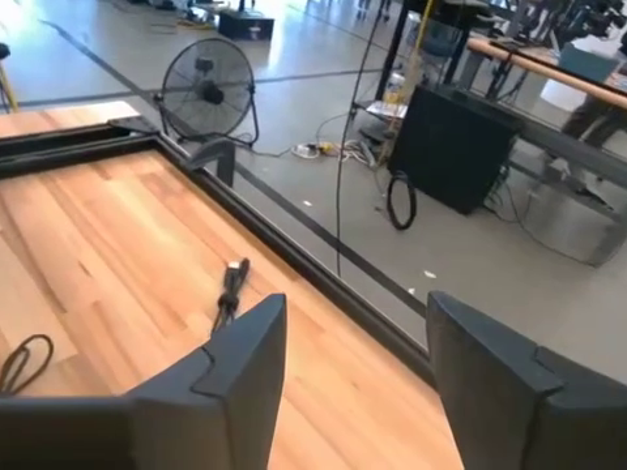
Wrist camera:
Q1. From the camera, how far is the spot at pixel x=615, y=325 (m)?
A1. about 1.997 m

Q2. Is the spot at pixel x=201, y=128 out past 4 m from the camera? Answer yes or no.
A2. no

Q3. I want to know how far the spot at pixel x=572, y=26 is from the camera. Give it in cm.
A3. about 229.5 cm

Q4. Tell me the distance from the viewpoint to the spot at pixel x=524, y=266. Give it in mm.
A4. about 2220 mm

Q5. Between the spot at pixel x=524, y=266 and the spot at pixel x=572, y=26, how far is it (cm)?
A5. about 135.0 cm

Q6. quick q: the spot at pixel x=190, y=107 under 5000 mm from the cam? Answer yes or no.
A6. yes

